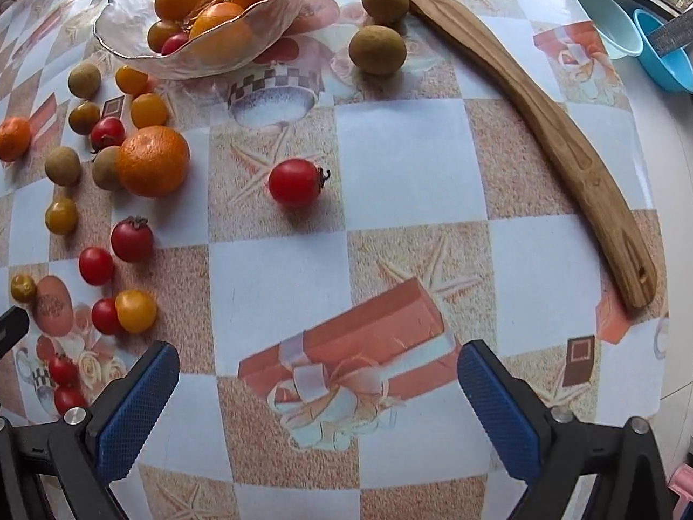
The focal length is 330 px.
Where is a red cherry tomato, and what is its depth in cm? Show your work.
Pixel: (296, 182)
Edges: (271, 171), (318, 194)
Size in the image = √((318 - 271)² + (194 - 171)²) = 52 px
True size ≈ 2.3 cm
Distance = focal length × true size / size in the image = 330 × 2.3 / 52 = 14.6 cm
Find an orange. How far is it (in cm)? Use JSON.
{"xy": [152, 162], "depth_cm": 13.4}
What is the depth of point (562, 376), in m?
0.123
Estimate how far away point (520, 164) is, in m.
0.138
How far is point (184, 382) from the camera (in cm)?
15.1
